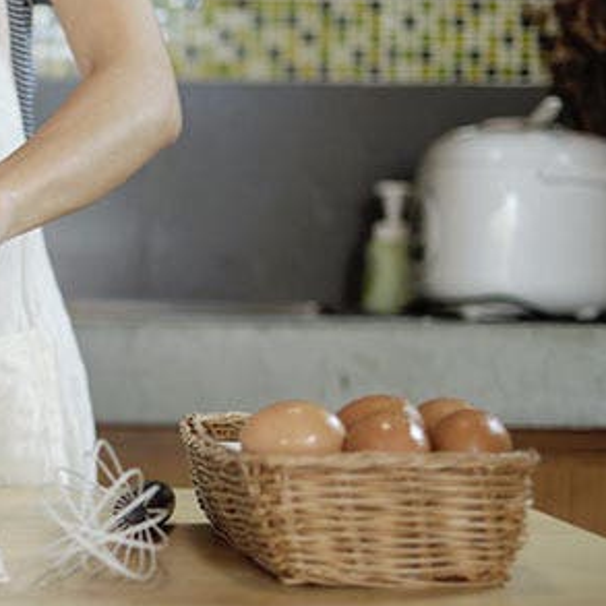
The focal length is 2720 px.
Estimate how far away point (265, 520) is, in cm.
165.2
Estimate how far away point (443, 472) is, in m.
1.629
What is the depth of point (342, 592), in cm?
163.2
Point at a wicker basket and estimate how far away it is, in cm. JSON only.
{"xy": [360, 509], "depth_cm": 163.4}
